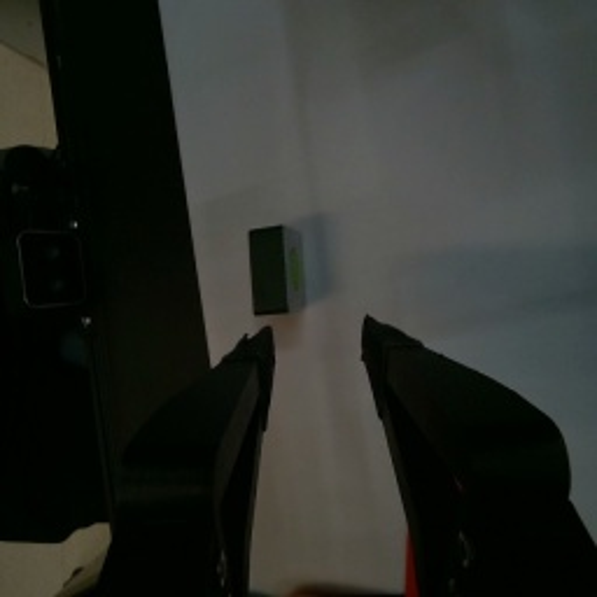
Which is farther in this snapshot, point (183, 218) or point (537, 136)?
point (183, 218)

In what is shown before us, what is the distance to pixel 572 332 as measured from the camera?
0.190 metres

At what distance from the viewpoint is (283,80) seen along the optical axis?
22.8 cm

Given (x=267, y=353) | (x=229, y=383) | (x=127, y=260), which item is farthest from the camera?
(x=127, y=260)

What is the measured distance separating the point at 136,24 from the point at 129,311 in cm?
15.4

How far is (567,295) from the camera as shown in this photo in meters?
0.190

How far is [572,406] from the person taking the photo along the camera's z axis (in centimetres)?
19.1

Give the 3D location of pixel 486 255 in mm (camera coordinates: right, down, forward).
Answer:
(102, -18, 200)

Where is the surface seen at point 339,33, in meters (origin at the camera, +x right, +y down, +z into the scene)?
(0.023, -0.120, 0.218)

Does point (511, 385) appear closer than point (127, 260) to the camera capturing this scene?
Yes

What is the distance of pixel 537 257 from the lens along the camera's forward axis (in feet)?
0.634

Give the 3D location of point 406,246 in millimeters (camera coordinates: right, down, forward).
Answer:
(61, -23, 211)

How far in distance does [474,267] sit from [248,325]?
0.139m

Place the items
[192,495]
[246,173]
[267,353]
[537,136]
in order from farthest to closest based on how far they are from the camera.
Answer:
[246,173] → [537,136] → [267,353] → [192,495]

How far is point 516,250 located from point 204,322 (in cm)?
19.4

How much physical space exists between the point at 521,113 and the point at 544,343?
0.093m

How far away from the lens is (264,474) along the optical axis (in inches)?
9.51

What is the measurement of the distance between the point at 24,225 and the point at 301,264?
0.658 ft

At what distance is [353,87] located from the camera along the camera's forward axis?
0.217m

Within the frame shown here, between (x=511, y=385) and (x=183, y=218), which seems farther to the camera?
(x=183, y=218)

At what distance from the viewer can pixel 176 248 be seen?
0.833 ft

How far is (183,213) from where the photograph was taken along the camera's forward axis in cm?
25.2

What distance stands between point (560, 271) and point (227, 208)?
0.196 m
